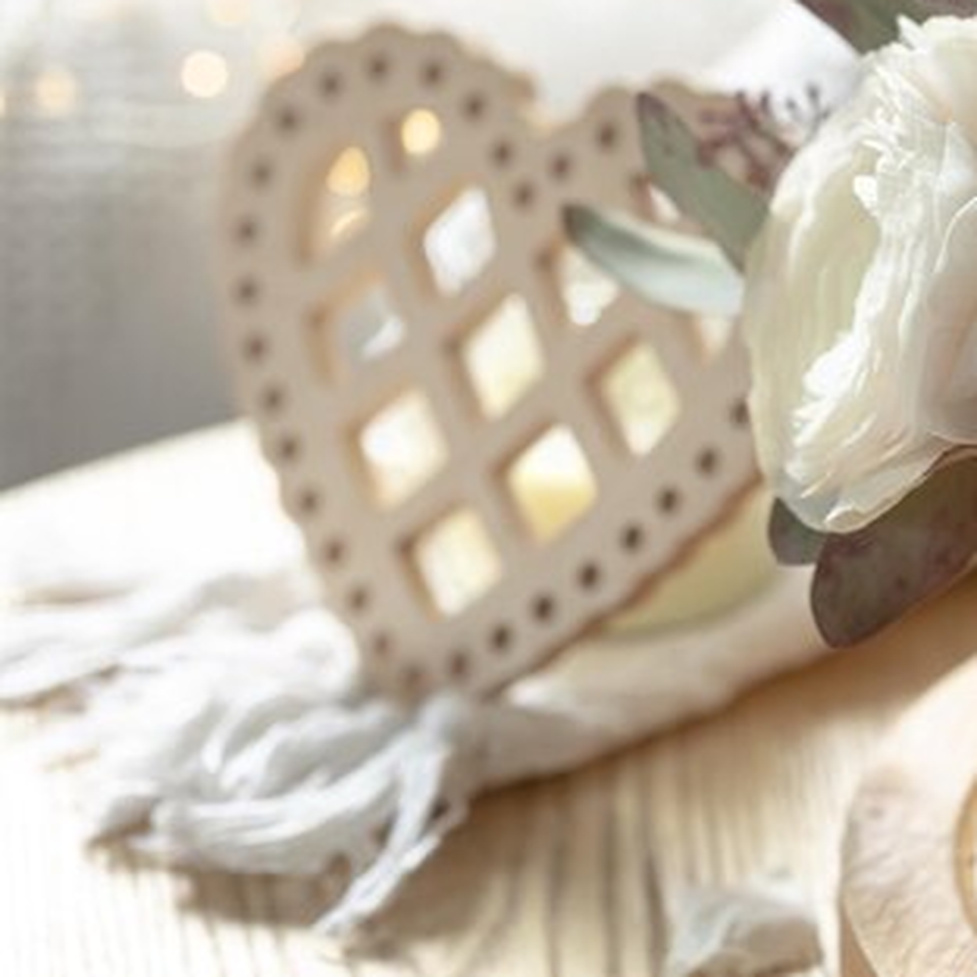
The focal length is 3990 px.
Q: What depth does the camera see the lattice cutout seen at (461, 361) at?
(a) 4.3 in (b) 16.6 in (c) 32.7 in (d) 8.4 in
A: (c) 32.7 in
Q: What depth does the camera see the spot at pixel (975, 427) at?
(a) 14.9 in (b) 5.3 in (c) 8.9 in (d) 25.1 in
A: (d) 25.1 in
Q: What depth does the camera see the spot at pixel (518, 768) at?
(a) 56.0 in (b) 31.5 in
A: (b) 31.5 in
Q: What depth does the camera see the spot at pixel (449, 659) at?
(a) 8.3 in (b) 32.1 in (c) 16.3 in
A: (b) 32.1 in
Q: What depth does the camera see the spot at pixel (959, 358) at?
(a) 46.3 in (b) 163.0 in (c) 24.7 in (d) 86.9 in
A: (c) 24.7 in
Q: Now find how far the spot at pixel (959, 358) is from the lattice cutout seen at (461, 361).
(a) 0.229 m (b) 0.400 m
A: (a) 0.229 m
